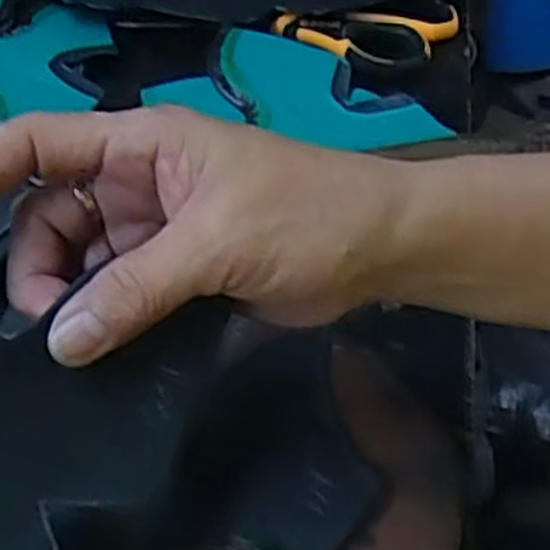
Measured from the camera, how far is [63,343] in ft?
0.887

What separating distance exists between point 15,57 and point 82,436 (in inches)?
11.56

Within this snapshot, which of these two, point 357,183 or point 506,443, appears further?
point 506,443

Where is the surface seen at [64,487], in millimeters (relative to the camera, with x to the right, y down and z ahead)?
(-63, 63, 280)

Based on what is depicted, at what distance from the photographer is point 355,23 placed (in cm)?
54.0

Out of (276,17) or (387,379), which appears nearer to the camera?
(387,379)

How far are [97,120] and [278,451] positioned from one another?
131 mm

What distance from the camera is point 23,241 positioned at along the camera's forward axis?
290 millimetres

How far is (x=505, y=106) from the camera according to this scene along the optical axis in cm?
163.5

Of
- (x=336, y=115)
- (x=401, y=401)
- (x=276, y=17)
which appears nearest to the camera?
(x=401, y=401)

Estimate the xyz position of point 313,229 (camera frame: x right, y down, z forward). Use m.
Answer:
(0.011, -0.013, 0.271)

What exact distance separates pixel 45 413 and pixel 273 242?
86mm

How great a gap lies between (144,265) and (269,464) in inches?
3.74

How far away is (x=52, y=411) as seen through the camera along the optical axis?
0.279m

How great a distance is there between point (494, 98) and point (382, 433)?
138.7 centimetres

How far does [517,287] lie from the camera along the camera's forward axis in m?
0.317

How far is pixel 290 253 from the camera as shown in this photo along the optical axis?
26.7 centimetres

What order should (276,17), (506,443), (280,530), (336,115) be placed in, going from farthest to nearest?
(506,443)
(276,17)
(336,115)
(280,530)

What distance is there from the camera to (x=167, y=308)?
273mm

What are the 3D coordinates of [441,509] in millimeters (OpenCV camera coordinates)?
(57, 80, 328)

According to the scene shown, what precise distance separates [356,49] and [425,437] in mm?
261

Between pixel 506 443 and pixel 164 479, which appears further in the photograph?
pixel 506 443

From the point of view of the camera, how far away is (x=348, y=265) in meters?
0.277
